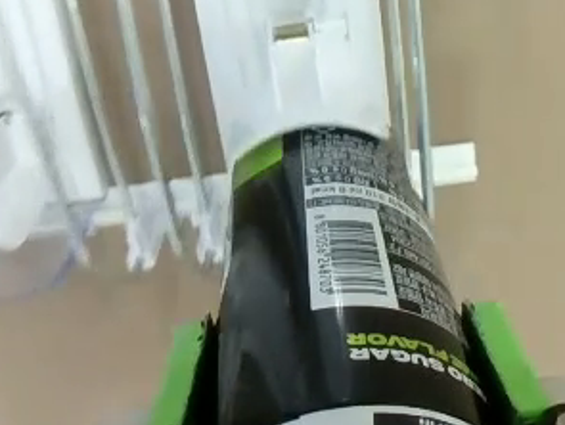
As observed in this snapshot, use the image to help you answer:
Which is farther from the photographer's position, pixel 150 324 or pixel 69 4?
pixel 150 324

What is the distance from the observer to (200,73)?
0.825 feet

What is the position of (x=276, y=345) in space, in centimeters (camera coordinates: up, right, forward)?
(-2.4, -0.1, 12.1)

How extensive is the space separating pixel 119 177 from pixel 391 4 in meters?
0.125

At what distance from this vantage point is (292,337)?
0.122 m

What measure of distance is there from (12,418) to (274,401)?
0.303 metres

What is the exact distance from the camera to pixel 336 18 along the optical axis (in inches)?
9.34

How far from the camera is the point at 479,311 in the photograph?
13.6 centimetres

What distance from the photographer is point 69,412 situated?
35.5cm

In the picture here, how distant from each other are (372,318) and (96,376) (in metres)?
0.253

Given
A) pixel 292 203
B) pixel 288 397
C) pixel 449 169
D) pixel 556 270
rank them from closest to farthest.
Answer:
1. pixel 288 397
2. pixel 292 203
3. pixel 449 169
4. pixel 556 270

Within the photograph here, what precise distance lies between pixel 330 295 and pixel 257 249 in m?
0.028

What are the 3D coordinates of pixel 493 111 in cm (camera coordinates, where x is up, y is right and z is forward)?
(3.9, 8.4, 26.5)

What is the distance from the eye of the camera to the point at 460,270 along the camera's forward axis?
305 mm

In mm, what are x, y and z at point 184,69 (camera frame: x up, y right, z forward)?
(52, -36, 252)

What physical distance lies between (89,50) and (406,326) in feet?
0.583

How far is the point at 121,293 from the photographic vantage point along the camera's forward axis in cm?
31.3

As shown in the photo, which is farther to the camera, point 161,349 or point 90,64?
point 161,349

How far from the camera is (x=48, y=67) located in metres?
0.248

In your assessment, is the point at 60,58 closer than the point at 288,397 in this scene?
No

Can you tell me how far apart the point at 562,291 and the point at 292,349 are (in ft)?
0.765

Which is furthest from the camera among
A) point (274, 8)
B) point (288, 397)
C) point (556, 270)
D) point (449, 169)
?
point (556, 270)

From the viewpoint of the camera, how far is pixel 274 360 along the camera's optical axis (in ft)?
0.388
